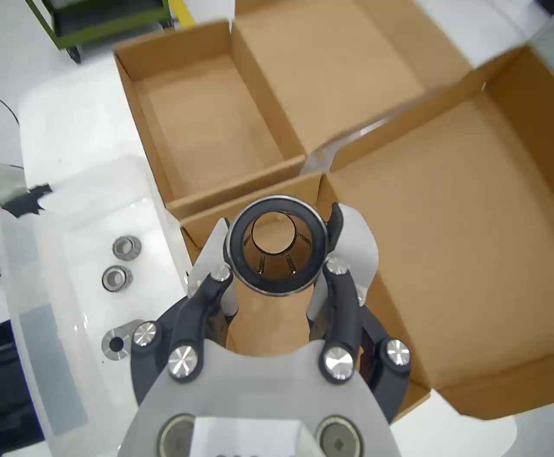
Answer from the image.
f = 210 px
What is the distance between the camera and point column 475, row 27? That's 59.4 in.
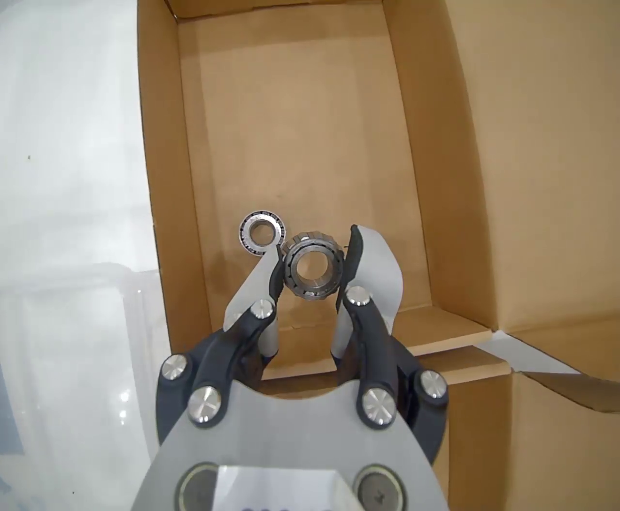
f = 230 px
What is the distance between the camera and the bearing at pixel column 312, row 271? That's 8.0 in.
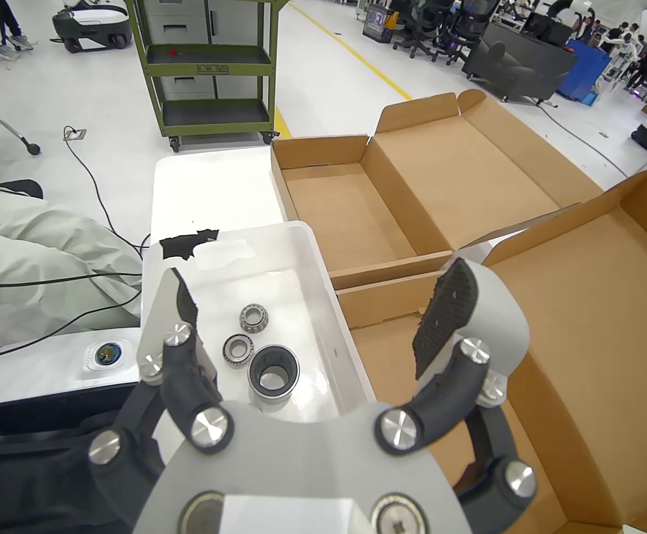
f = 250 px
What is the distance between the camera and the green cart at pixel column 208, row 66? That's 46.0 in.
